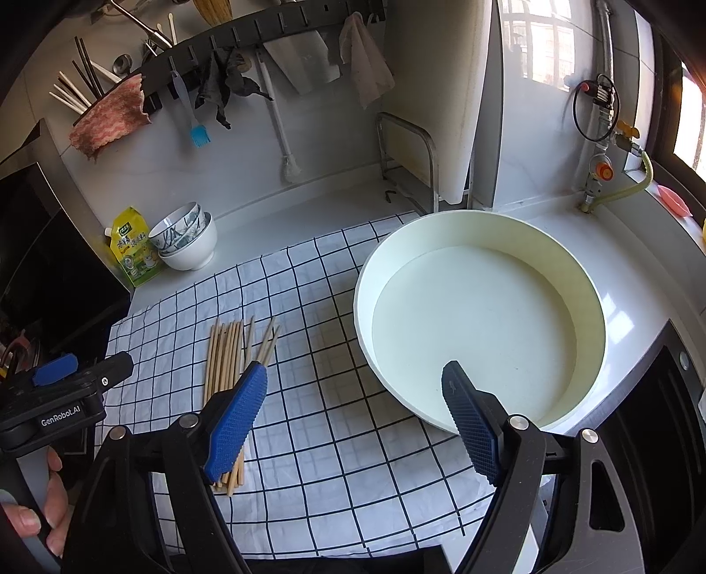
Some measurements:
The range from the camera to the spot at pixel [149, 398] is 0.324 m.
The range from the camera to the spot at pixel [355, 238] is 0.417 m.
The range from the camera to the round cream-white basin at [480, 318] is 0.295 m.
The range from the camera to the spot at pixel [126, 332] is 0.415 m.
